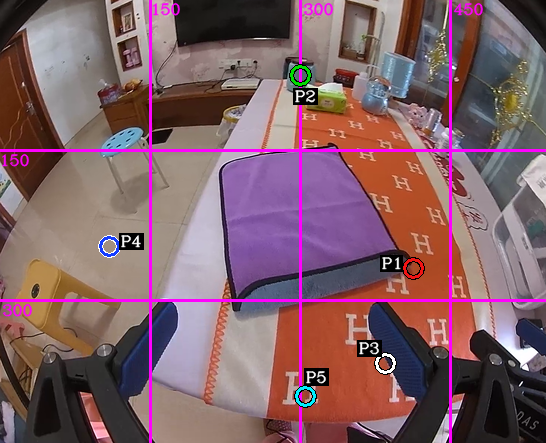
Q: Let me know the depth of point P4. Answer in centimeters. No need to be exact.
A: Approximately 124 centimetres
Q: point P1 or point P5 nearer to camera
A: Point P5
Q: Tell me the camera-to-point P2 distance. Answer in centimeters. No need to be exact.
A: Approximately 76 centimetres
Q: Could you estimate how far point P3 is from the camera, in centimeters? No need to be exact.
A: Approximately 25 centimetres
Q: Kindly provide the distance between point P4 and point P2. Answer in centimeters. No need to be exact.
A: Approximately 148 centimetres
